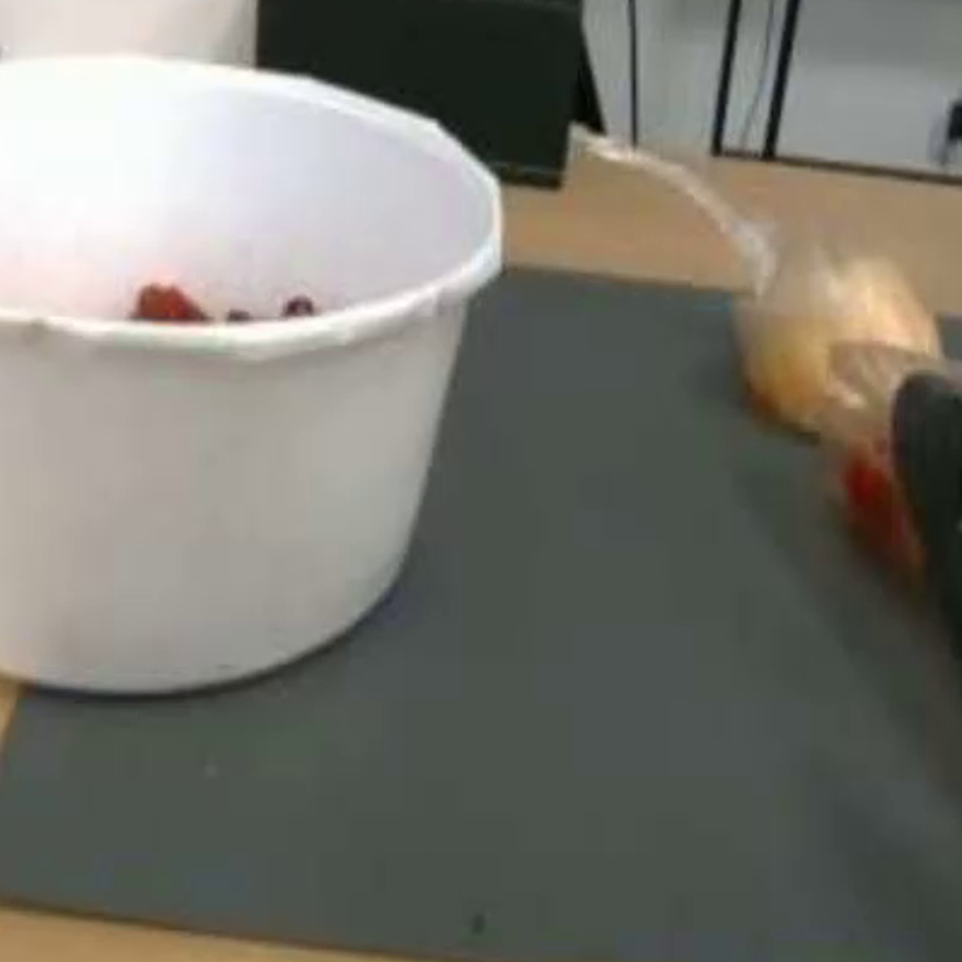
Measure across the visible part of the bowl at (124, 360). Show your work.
Actual span ≈ 22.3 cm
Endpoints: (124, 56), (124, 694)
Span in the image = 694 - 56 = 638 px
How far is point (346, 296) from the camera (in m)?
0.459
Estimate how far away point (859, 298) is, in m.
0.487
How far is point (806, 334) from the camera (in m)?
0.487
